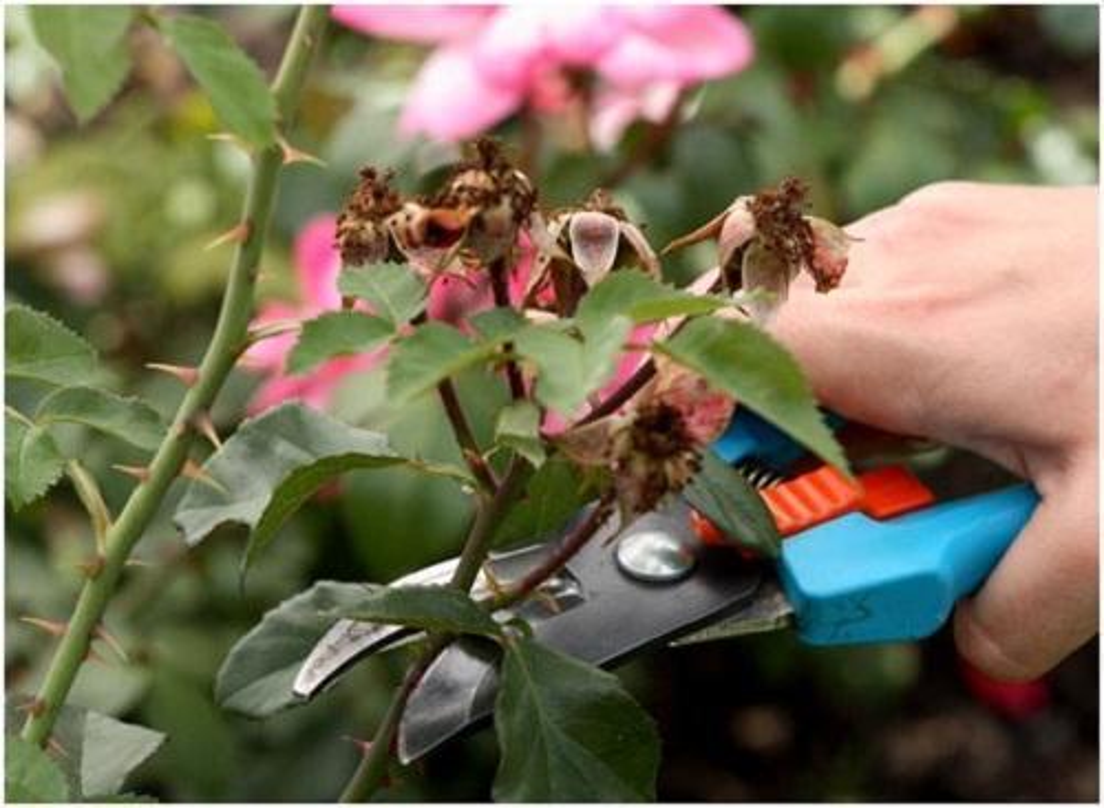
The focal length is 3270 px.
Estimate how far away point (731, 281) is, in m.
0.486
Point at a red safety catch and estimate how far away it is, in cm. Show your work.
Position in the image: (831, 500)
Endpoints: (692, 524), (921, 484)
Size in the image = sqrt((921 - 692)**2 + (524 - 484)**2) = 232 px
Real size ~ 4.3 cm
Distance = focal length * real size / size in the image = 3270 * 4.3 / 232 = 60.6 cm
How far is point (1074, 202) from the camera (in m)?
0.647
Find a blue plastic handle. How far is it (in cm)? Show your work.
Position in the image: (897, 568)
Endpoints: (793, 606), (1036, 504)
Size in the image = sqrt((1036 - 793)**2 + (606 - 504)**2) = 264 px
Real size ~ 4.7 cm
Distance = focal length * real size / size in the image = 3270 * 4.7 / 264 = 58.2 cm
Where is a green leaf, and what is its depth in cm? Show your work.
Position in the image: (281, 473)
Endpoints: (173, 517), (385, 436)
Size in the image = sqrt((385 - 173)**2 + (517 - 436)**2) = 227 px
Real size ~ 3.7 cm
Distance = focal length * real size / size in the image = 3270 * 3.7 / 227 = 53.3 cm
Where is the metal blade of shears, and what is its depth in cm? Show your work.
Position in the image: (588, 623)
Endpoints: (402, 720), (734, 557)
Size in the image = sqrt((734 - 402)**2 + (720 - 557)**2) = 370 px
Real size ~ 6.4 cm
Distance = focal length * real size / size in the image = 3270 * 6.4 / 370 = 56.6 cm
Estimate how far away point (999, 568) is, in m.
0.600
